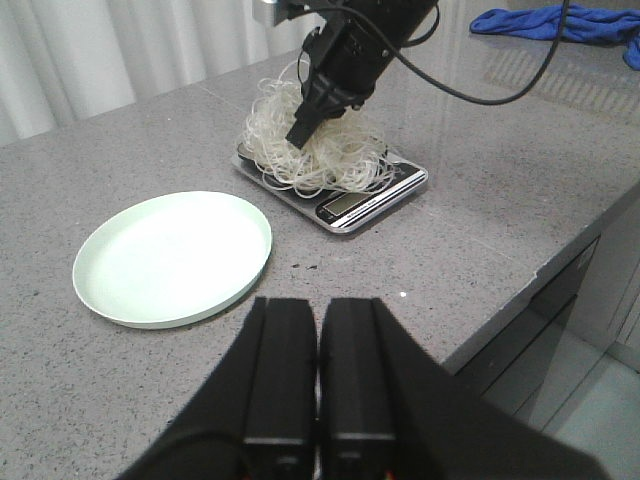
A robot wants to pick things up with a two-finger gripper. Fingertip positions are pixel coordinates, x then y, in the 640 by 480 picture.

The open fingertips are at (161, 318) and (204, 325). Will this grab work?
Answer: No

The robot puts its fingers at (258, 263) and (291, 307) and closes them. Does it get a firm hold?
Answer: No

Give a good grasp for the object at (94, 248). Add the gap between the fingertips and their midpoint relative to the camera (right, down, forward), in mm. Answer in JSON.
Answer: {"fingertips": [[183, 290], [204, 343]], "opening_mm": 67, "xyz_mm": [-108, 83, 418]}

